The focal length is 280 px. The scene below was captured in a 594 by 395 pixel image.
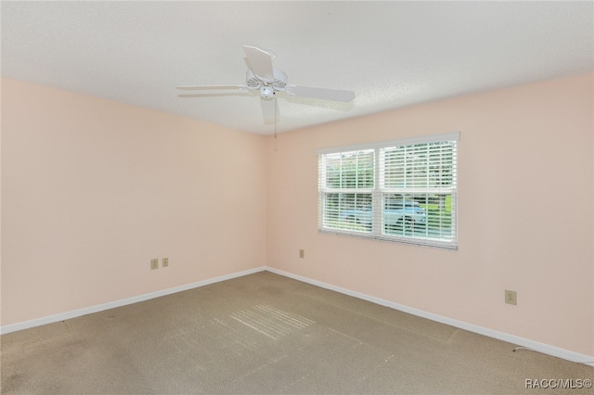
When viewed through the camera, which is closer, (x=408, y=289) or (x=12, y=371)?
(x=12, y=371)

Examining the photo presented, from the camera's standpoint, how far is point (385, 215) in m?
3.40

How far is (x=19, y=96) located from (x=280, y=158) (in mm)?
3046

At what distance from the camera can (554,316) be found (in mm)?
2350

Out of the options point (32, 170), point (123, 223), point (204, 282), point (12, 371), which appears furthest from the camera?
point (204, 282)

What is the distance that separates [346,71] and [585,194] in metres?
2.11

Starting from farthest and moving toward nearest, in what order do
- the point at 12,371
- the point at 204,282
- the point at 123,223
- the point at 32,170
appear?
the point at 204,282 > the point at 123,223 > the point at 32,170 > the point at 12,371

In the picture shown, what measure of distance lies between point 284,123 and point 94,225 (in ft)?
8.37

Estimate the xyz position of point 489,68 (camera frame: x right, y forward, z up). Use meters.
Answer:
(1.48, 2.18, 0.99)

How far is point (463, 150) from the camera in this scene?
9.18 ft

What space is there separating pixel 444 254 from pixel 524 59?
181cm

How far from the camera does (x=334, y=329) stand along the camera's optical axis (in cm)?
274

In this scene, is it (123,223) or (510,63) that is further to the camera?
(123,223)

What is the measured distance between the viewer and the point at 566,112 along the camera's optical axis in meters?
2.30

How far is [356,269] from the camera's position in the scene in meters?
3.63

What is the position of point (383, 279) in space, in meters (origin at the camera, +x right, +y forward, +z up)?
(1.03, 3.37, -0.97)

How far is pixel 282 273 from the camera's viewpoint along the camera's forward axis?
4.54 m

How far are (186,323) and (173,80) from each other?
2.30m

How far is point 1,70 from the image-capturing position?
2.35 meters

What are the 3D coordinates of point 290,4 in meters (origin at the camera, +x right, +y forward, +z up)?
(-0.04, 1.49, 1.01)

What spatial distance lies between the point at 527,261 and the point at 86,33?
3734 millimetres

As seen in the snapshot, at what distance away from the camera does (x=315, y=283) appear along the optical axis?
4.09 meters
